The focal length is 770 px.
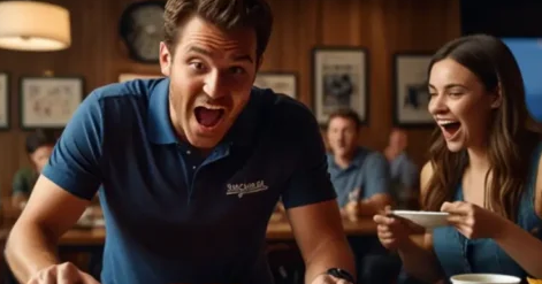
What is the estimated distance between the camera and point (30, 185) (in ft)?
18.8

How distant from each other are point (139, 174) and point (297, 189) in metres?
0.41

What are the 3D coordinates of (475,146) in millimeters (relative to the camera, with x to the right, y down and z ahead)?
(582, 13, 2256)

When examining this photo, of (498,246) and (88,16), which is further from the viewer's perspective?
(88,16)

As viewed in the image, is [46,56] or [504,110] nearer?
[504,110]

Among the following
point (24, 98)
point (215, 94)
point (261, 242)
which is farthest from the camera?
point (24, 98)

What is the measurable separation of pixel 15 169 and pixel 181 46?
5902 mm

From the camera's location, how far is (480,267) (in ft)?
7.15

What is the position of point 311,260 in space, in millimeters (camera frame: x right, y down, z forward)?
(100, 297, 1943)

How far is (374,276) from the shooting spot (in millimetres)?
4646

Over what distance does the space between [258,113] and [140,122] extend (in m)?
0.31

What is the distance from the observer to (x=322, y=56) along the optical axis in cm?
778

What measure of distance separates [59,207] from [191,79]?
18.3 inches

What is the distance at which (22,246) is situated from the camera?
67.7 inches

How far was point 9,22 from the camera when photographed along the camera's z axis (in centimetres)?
466

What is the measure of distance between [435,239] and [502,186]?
24cm

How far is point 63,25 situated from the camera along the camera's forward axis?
16.2 feet

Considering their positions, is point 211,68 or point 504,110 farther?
point 504,110

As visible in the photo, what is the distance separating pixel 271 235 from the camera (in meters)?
4.20

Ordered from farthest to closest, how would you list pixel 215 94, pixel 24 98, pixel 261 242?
pixel 24 98, pixel 261 242, pixel 215 94

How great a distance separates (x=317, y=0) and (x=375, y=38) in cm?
72

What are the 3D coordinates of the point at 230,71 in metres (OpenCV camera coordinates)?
(-0.09, -0.16, 1.71)

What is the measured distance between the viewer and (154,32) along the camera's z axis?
7357mm
